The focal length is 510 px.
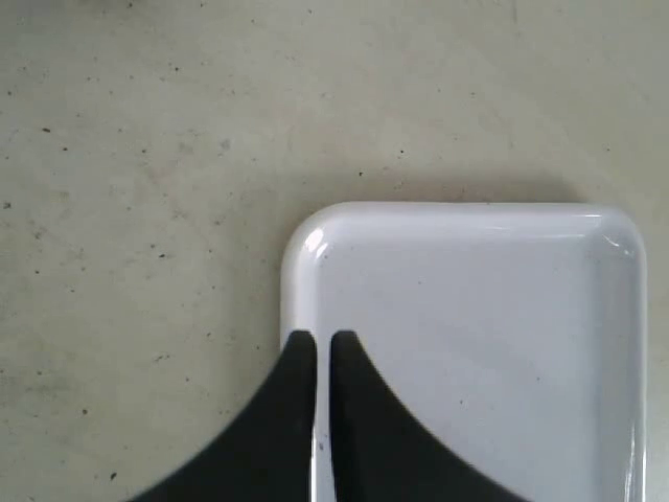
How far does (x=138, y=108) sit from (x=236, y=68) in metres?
0.043

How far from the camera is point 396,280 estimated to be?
0.237 meters

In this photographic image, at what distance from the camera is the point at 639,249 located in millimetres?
270

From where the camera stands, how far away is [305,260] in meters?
0.219

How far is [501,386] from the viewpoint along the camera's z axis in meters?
0.254

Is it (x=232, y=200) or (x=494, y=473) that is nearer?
(x=232, y=200)

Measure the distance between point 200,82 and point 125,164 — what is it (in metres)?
0.045

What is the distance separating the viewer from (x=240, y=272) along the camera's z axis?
0.217 meters

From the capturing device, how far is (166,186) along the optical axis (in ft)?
0.683

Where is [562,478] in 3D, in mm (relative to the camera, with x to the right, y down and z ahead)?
(118, 128, 266)

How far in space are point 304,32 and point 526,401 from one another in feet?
0.673

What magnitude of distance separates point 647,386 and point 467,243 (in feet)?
0.451

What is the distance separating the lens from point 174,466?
210mm

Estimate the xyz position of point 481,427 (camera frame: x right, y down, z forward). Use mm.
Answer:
(72, 96, 251)

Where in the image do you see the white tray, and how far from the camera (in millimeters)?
(470,315), 249 millimeters

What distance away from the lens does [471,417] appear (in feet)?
0.819

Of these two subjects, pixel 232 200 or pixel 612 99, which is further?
pixel 612 99

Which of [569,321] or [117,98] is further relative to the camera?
[569,321]
